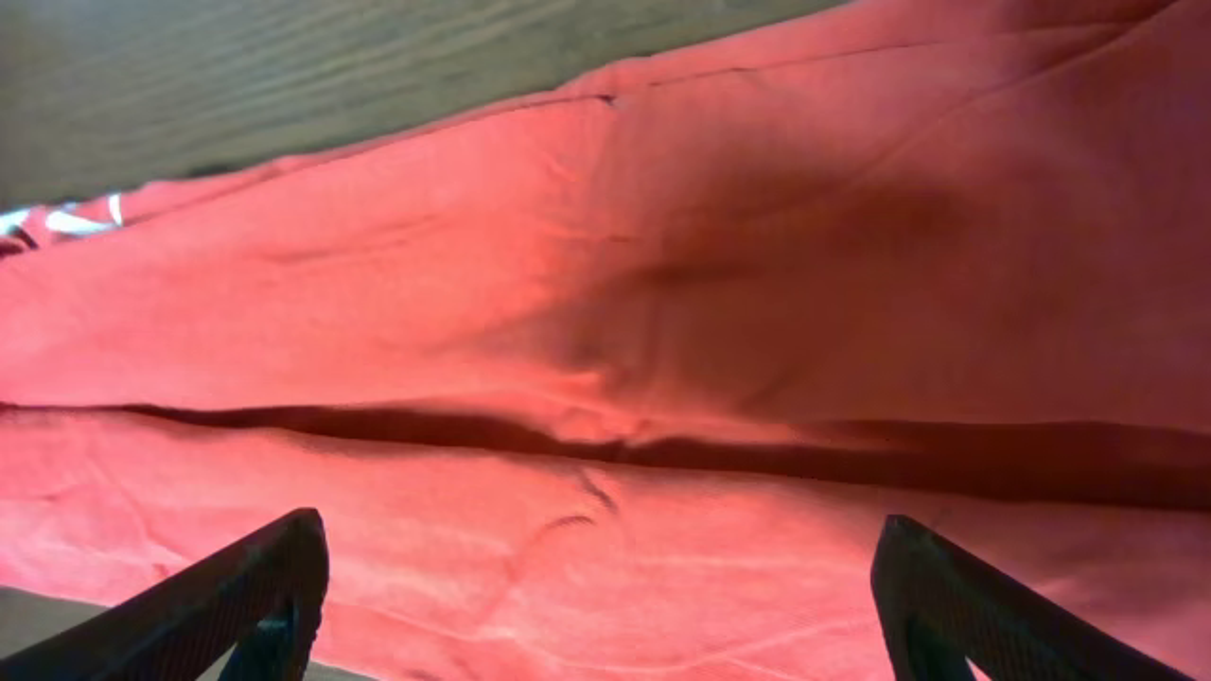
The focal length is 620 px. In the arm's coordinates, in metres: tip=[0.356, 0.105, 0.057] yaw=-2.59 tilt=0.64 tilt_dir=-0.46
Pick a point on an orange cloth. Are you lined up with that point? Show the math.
Orange cloth: pixel (805, 256)
Going straight down, the gripper lands at: (684, 509)
Gap right in the image ~ 0.028 m
Gap up in the image ~ 0.061 m
Image right, in the arm's axes = (cos(yaw), sin(yaw)) = (cos(-2.59), sin(-2.59)) = (-0.852, -0.524)
Image up, in the arm's axes = (-sin(yaw), cos(yaw)) = (0.524, -0.852)
Move = gap right * image right + gap up * image up = 0.028 * (-0.852, -0.524) + 0.061 * (0.524, -0.852) = (0.008, -0.067) m
Target = tip + move = (0.356, 0.105) + (0.008, -0.067) = (0.364, 0.038) m
Distance to move = sqrt(0.008**2 + (-0.067)**2) = 0.067 m
Lined up (within 0.02 m)? 0.067 >= 0.02, so no
